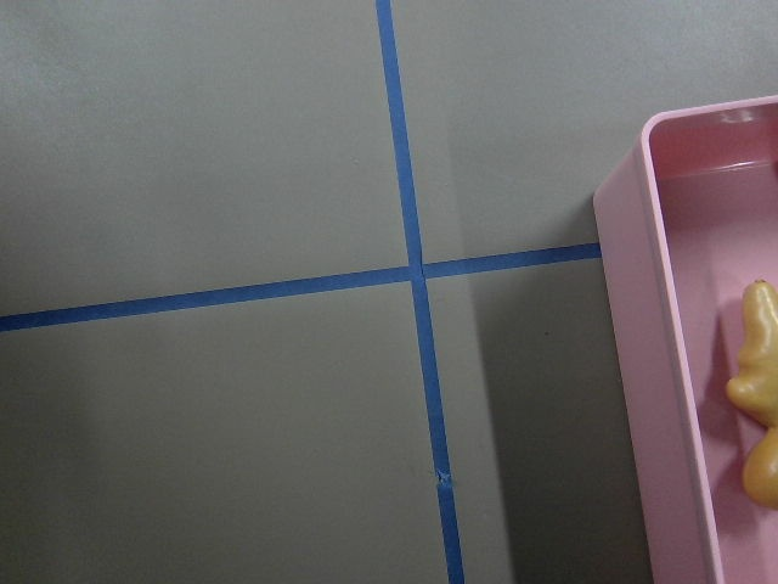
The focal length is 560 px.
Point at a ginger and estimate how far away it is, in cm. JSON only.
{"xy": [760, 389], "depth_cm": 34.1}
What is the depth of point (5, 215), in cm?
39.0
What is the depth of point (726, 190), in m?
0.373
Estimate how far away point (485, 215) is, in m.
0.379
